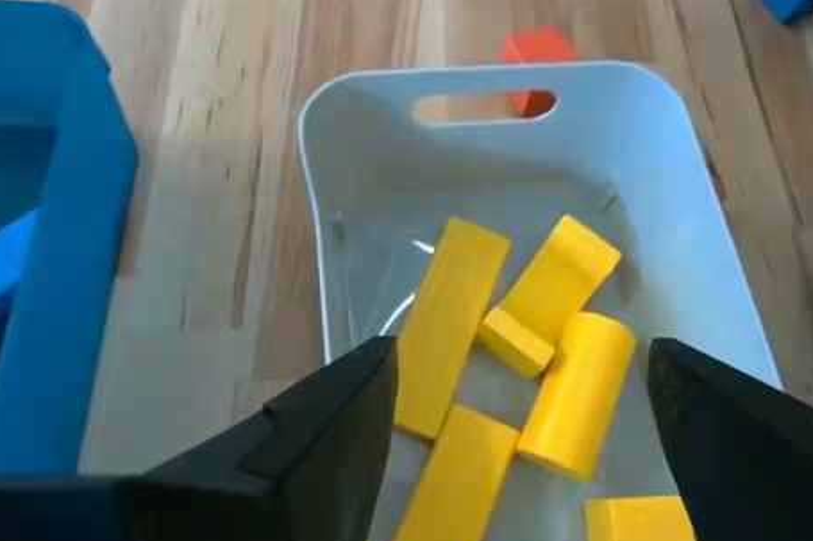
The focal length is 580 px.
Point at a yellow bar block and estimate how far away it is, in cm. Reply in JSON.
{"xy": [570, 415], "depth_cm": 21.6}
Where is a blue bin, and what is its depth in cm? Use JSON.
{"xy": [18, 136], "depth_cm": 25.5}
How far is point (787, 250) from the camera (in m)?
0.292
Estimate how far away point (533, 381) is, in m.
0.244
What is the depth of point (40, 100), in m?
0.245
